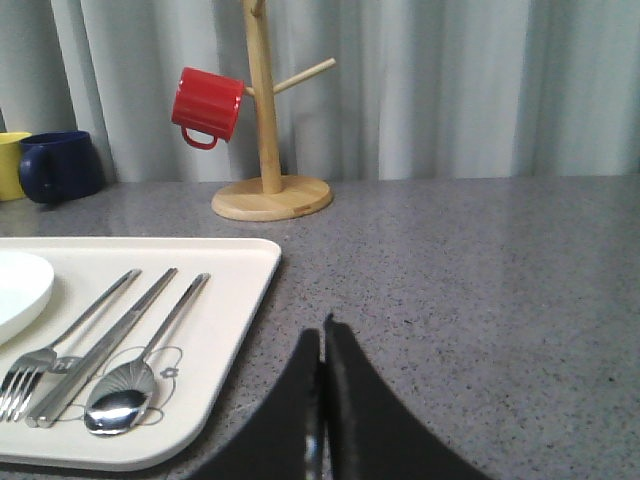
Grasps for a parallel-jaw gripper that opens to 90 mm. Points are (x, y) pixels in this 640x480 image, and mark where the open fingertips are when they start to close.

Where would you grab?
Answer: [[144, 336], [181, 339]]

